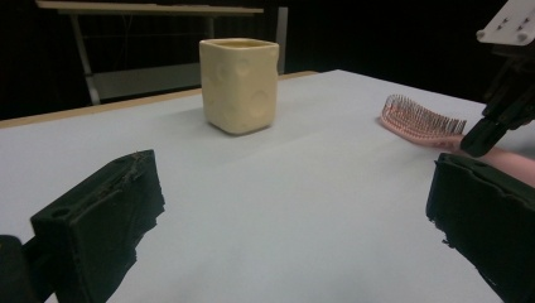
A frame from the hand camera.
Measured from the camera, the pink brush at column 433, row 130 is 379 mm away.
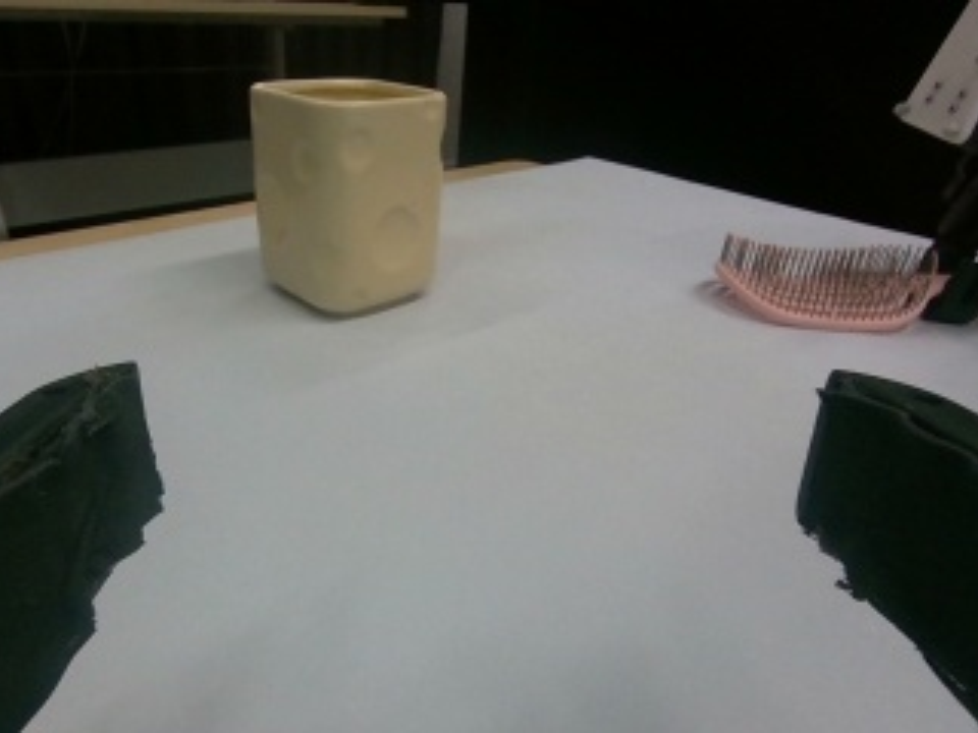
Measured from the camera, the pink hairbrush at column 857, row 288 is 395 mm away.
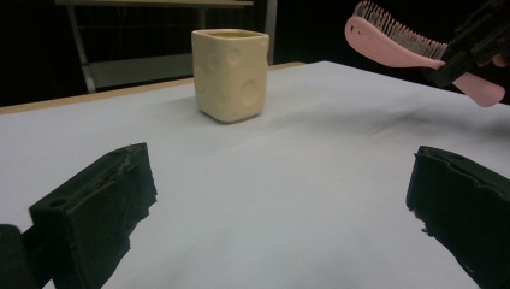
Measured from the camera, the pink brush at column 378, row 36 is 306 mm away.
